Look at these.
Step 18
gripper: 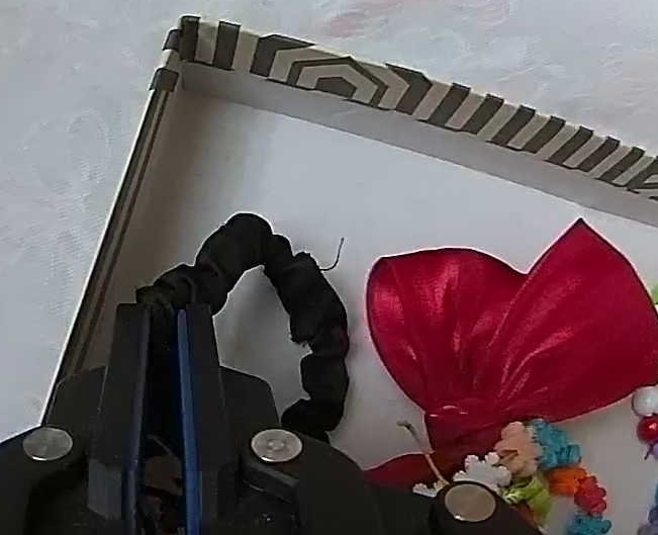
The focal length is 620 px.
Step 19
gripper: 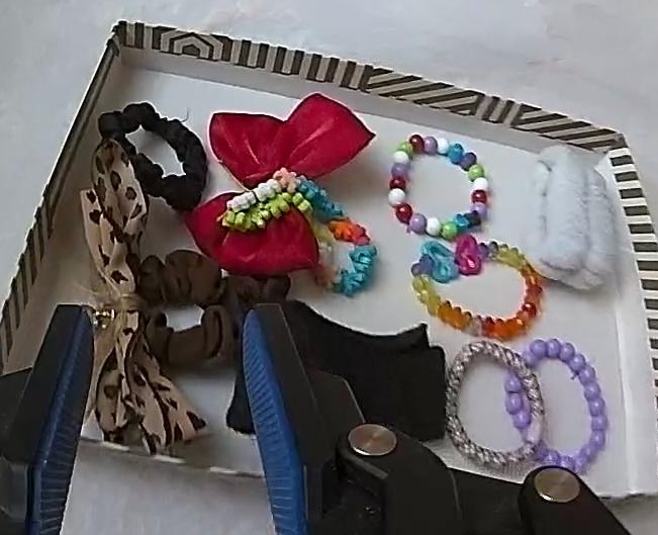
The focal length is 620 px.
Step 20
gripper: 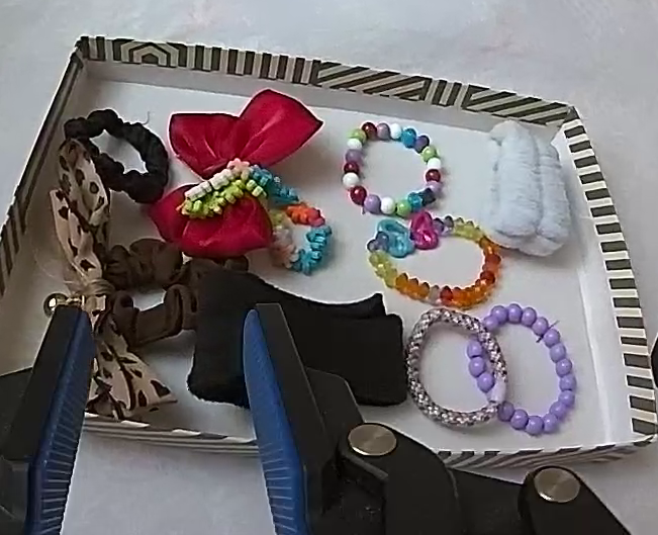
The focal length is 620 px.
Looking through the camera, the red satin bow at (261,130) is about 33.2 cm away.
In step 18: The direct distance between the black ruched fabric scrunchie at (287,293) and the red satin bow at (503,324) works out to 5.5 cm.
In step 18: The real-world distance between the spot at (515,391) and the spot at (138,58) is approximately 13.8 cm.
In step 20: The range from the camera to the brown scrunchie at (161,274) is 28.0 cm.
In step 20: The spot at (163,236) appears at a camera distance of 30.7 cm.
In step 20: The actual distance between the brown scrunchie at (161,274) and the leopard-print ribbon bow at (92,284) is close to 3.2 cm.
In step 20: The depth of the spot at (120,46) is 33.9 cm.
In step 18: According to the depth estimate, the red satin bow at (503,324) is 15.3 cm from the camera.
